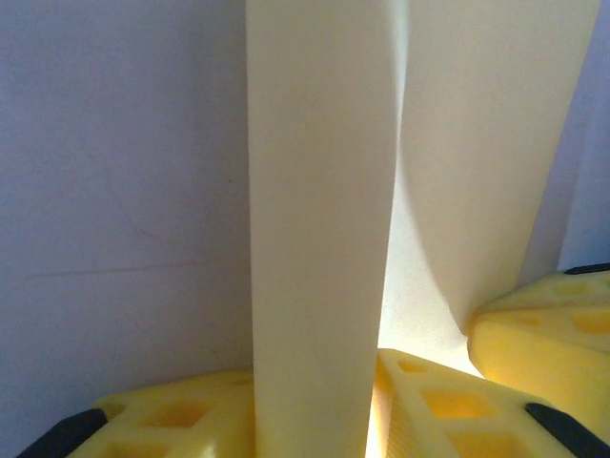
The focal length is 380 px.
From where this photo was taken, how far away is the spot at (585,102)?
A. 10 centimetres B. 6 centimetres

A

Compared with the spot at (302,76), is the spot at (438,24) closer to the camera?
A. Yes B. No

B

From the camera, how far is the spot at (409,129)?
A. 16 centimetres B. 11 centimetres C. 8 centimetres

C

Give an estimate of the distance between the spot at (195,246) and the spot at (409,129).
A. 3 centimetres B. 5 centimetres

B

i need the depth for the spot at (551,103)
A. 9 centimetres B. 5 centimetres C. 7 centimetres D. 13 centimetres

A

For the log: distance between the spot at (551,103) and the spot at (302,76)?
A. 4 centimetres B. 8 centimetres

B

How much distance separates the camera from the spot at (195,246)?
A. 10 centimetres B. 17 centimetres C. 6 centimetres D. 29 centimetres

C

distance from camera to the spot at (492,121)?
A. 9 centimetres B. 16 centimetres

A

